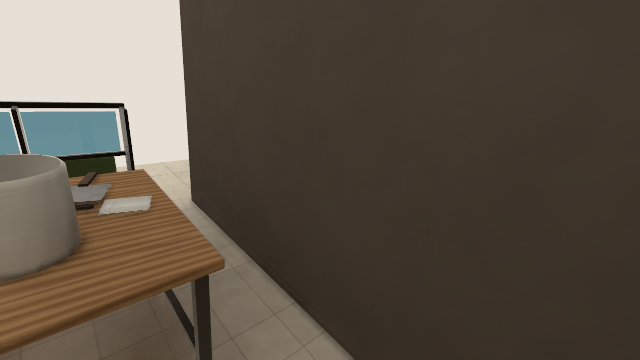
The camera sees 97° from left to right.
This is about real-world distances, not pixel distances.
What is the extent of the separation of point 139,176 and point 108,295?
1157mm

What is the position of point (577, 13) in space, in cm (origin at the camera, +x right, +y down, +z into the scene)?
(68.0, -44.0, 75.0)

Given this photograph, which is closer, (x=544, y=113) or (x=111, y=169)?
(x=544, y=113)

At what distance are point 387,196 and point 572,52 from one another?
0.77 metres

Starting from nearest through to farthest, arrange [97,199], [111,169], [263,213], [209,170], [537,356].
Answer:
[537,356] < [97,199] < [263,213] < [209,170] < [111,169]

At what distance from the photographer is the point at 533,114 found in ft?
2.80

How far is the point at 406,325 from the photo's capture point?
1.33 meters

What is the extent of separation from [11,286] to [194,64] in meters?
2.22

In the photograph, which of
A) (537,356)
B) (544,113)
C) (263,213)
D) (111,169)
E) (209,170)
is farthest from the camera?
(111,169)

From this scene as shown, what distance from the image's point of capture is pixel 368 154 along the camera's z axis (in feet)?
4.37

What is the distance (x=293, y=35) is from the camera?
1.58 m

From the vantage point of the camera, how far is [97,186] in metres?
1.67

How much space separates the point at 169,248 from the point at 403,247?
3.326ft

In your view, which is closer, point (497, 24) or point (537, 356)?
point (497, 24)

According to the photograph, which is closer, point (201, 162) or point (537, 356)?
point (537, 356)

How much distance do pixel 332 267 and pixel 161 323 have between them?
1.12 m

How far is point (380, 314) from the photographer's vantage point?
1442mm

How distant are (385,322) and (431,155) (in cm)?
87.8

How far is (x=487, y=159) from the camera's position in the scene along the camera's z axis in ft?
3.17

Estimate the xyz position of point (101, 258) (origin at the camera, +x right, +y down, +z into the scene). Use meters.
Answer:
(-0.847, 0.304, 1.100)

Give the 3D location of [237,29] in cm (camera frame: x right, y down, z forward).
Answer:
(-57.8, -105.5, 199.0)

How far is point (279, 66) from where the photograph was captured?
1713 mm

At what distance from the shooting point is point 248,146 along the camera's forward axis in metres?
2.15
